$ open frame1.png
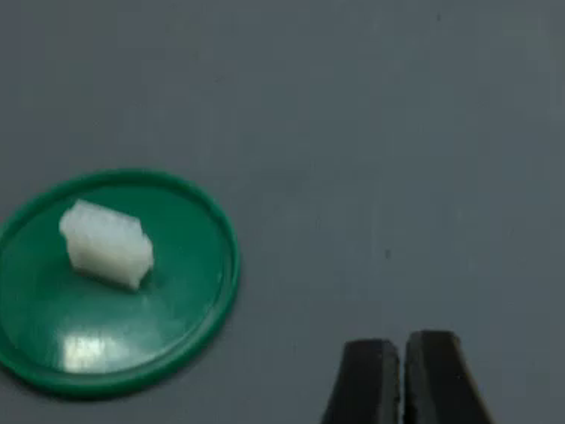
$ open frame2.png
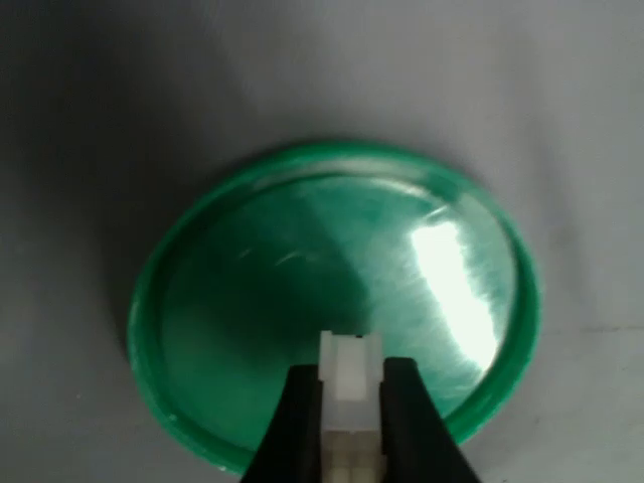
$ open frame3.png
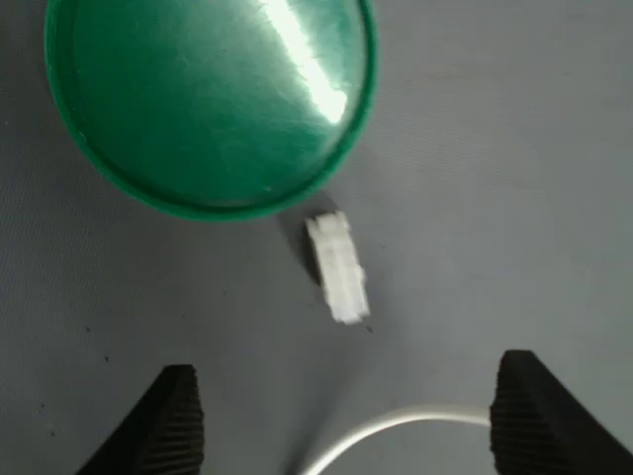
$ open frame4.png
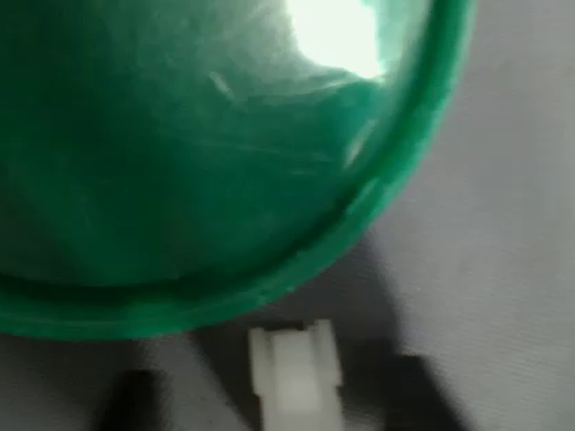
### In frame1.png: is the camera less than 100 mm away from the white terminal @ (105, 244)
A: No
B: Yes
A

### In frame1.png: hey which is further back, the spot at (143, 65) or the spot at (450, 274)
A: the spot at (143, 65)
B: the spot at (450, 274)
A

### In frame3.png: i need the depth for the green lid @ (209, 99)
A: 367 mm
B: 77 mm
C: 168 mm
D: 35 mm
C

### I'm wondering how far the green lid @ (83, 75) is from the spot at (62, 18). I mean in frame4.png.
7 mm

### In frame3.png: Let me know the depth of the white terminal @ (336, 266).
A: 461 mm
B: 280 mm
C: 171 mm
C

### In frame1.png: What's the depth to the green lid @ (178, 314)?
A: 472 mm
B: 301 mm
B

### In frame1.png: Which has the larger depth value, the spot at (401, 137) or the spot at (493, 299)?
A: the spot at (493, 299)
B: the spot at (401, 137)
B

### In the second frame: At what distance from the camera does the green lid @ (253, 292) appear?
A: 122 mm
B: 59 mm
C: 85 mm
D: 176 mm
A

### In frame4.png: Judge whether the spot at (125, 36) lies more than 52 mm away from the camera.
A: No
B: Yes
B

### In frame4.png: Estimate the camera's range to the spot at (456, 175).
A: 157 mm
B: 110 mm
B

